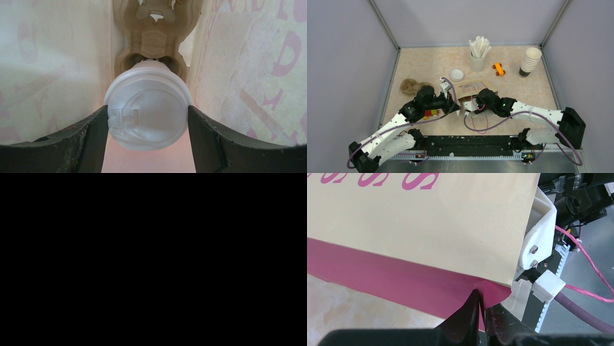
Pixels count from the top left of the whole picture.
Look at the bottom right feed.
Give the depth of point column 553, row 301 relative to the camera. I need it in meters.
approximately 0.433 meters

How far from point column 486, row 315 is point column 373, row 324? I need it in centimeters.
approximately 24.2 centimeters

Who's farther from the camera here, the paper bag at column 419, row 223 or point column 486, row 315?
the paper bag at column 419, row 223

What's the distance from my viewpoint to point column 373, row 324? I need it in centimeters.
approximately 28.9 centimeters

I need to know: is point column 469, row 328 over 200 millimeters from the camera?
nope

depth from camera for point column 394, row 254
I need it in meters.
approximately 0.116 meters

